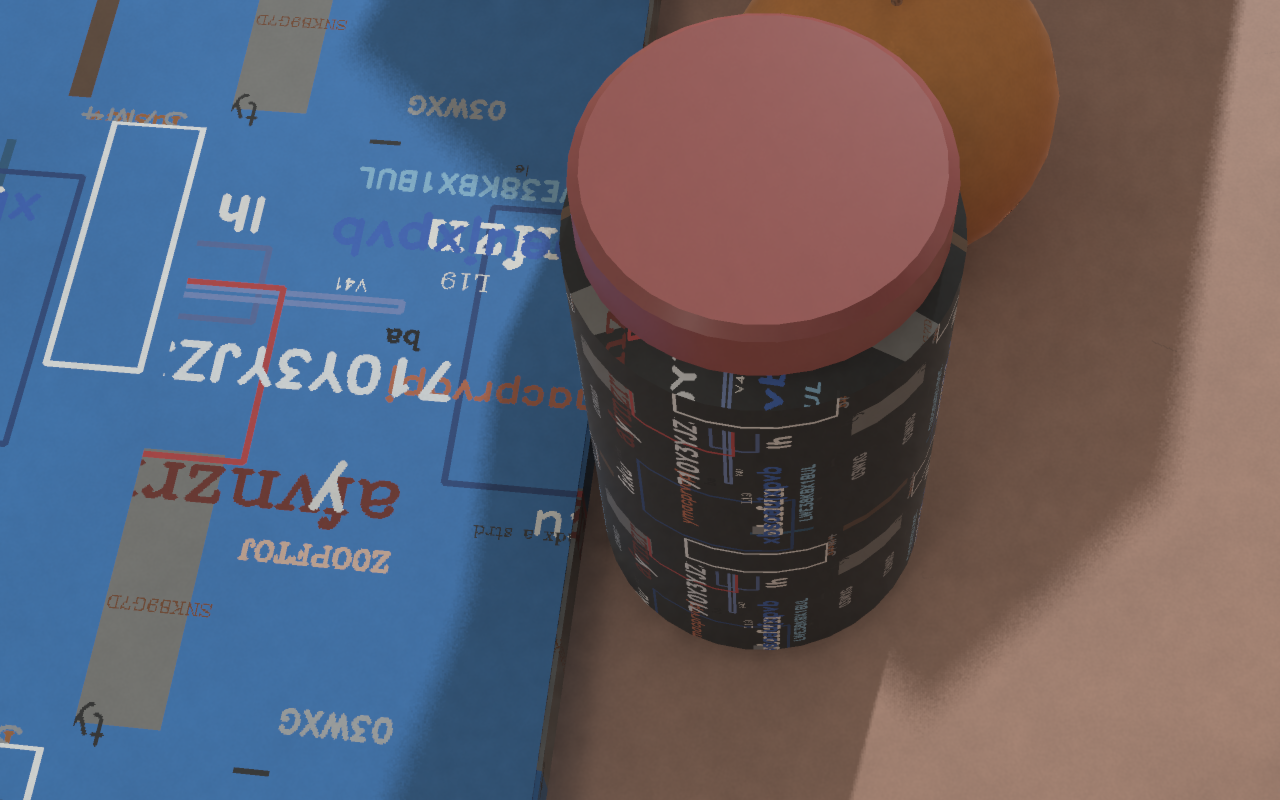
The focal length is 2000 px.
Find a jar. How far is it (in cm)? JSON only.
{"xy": [763, 319], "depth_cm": 31.0}
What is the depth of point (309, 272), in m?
0.463
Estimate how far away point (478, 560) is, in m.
0.428
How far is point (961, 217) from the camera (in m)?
0.338
